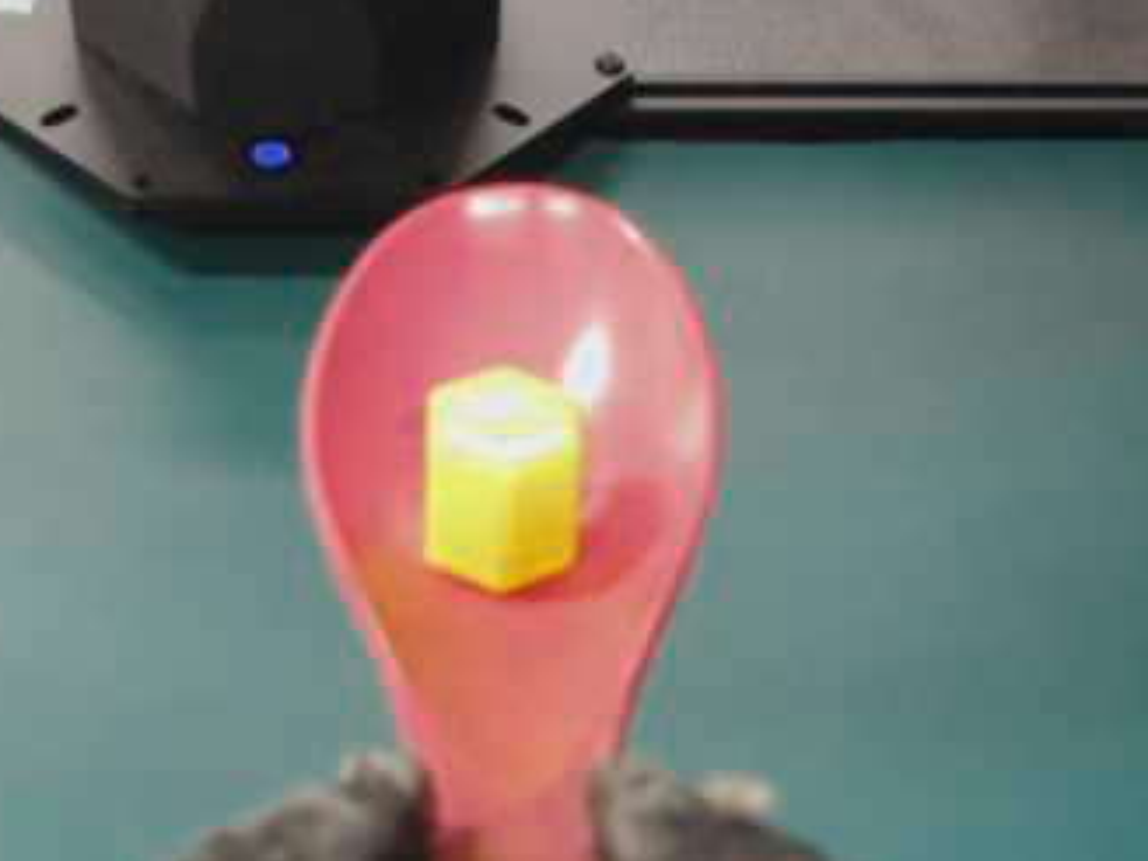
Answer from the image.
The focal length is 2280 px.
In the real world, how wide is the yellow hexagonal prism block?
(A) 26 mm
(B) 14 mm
B

